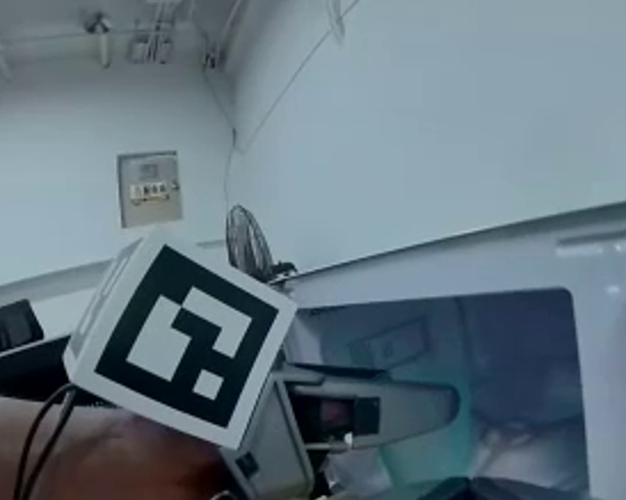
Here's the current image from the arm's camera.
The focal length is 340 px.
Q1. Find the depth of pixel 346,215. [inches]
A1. 59 in

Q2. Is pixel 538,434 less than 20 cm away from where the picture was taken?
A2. No

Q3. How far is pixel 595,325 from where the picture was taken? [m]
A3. 0.10 m

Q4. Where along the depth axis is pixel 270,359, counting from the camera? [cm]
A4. 14 cm

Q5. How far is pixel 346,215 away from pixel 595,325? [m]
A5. 1.40 m

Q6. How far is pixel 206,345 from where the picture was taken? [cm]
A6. 13 cm

